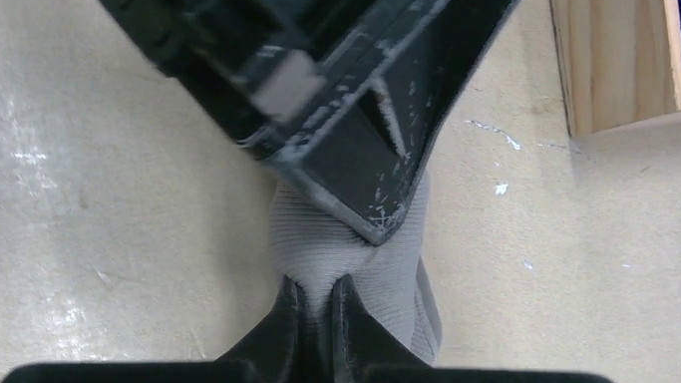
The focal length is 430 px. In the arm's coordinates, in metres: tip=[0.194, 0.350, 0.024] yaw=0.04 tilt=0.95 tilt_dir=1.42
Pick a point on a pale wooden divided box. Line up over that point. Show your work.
Pale wooden divided box: pixel (617, 28)
Going straight down, the gripper lands at: (306, 279)
Offset right in the picture: about 0.120 m
Offset up in the picture: about 0.099 m
Picture right, in the arm's axes = (cos(yaw), sin(yaw)) = (cos(0.04), sin(0.04)) = (0.999, 0.040)
Picture up, in the arm's axes = (-sin(yaw), cos(yaw)) = (-0.040, 0.999)
Move = offset right * picture right + offset up * picture up = 0.120 * (0.999, 0.040) + 0.099 * (-0.040, 0.999) = (0.116, 0.104) m
Goal = tip + move = (0.194, 0.350) + (0.116, 0.104) = (0.310, 0.454) m
Length of the move = sqrt(0.116^2 + 0.104^2) = 0.156 m
Already lined up (within 0.02 m)? 0.156 >= 0.02, so no
